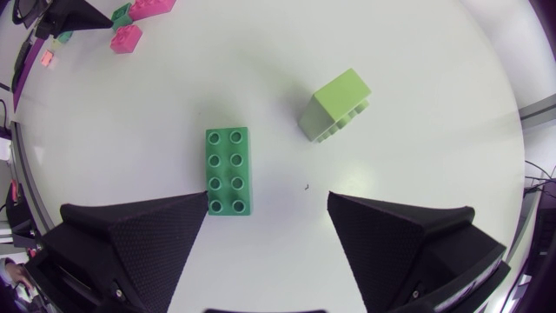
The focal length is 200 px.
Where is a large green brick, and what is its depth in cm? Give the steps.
Pixel: (228, 170)
Edges: (225, 128), (230, 214)
Size in pixels = sqrt((230 - 225)^2 + (214 - 128)^2) = 86 px
Actual size: about 6.1 cm
Distance from the camera = focal length * actual size / size in pixels = 200 * 6.1 / 86 = 14.2 cm
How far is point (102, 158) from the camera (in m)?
0.156
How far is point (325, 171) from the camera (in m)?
0.154
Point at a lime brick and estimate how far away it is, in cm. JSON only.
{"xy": [335, 106], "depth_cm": 9.7}
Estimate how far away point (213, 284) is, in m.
0.140
